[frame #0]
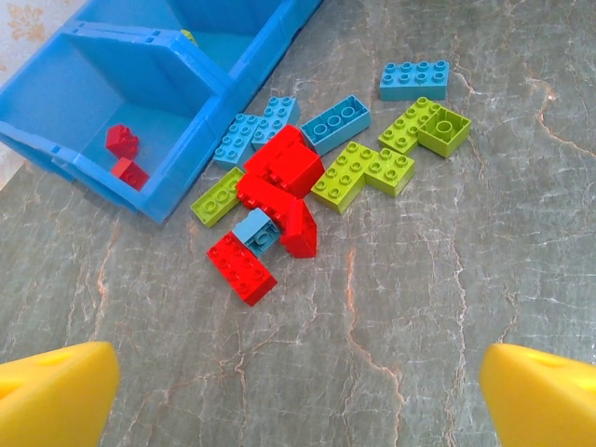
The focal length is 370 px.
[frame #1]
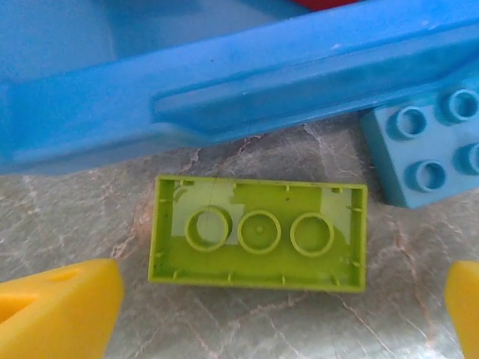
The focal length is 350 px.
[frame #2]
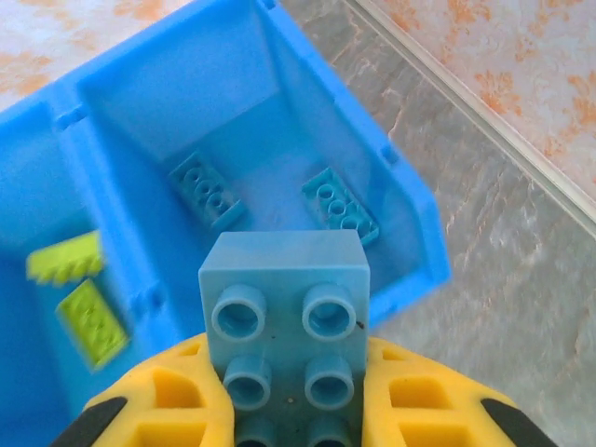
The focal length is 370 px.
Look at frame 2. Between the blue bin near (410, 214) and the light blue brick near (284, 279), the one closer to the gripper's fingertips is the light blue brick.
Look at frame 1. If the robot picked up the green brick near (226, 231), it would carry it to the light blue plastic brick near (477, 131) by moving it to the right in the frame.
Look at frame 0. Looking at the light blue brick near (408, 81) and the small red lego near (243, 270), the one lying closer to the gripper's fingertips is the small red lego.
